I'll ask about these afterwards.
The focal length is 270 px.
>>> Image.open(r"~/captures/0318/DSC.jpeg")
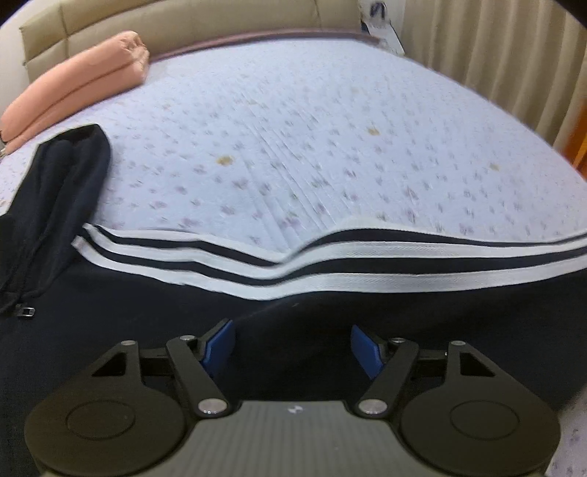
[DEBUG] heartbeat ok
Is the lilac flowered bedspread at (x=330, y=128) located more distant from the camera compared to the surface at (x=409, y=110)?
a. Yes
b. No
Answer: b.
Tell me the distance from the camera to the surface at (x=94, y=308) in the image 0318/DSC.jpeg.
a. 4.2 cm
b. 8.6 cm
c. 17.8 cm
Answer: c.
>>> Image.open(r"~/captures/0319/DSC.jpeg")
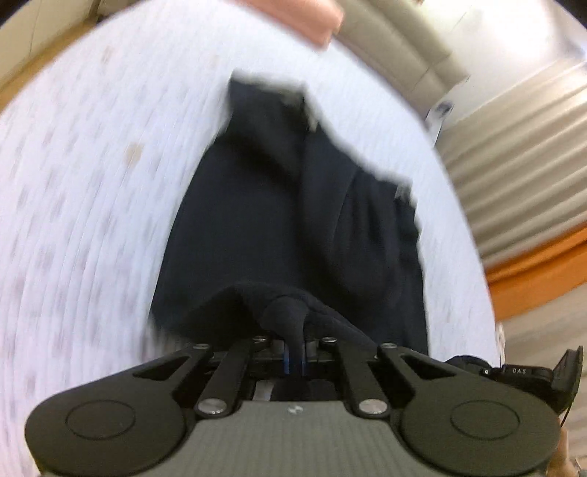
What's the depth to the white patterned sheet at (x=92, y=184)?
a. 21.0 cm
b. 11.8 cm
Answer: a.
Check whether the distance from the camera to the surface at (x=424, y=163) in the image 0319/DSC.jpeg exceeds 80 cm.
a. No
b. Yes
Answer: b.
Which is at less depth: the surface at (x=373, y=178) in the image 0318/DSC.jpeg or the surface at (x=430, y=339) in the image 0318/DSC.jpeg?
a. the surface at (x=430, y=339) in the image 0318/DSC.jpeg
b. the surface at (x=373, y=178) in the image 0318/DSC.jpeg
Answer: a.
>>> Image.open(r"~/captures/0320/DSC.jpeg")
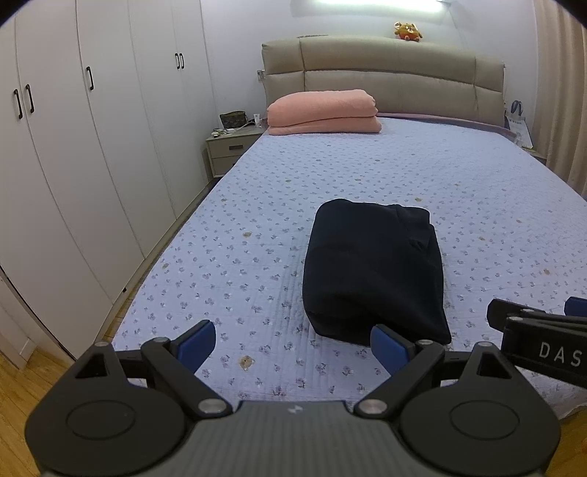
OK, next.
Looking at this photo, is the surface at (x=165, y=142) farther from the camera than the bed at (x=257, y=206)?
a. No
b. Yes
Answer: b.
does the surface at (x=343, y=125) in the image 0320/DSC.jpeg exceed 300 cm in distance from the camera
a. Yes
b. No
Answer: b.
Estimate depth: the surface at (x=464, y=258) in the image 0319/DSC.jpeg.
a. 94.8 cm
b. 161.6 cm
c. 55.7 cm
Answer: a.
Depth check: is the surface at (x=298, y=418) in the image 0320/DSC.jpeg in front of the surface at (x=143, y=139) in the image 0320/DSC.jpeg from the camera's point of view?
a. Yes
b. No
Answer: a.
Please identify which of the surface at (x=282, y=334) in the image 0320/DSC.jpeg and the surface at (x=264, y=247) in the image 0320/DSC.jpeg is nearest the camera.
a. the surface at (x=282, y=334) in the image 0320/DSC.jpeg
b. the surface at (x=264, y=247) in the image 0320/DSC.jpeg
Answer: a.
